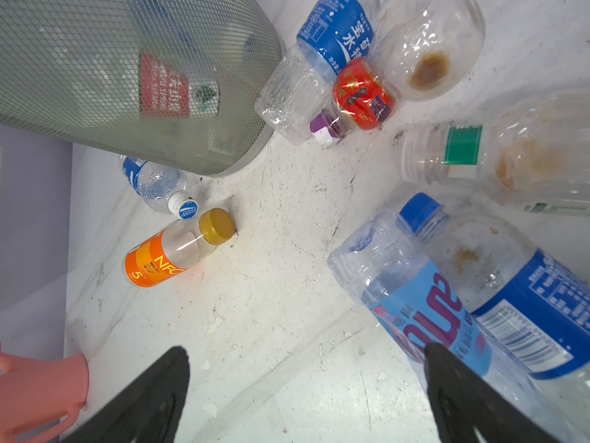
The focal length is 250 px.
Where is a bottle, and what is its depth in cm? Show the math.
Location: (190, 239)
Edges: (128, 280), (228, 214)
Size in the image = √((228 - 128)² + (280 - 214)²) = 120 px
True size ≈ 15.3 cm
Distance from the camera = focal length · true size / size in the image = 250 · 15.3 / 120 = 31.9 cm
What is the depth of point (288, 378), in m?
0.256
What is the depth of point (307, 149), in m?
0.281
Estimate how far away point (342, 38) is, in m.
0.213
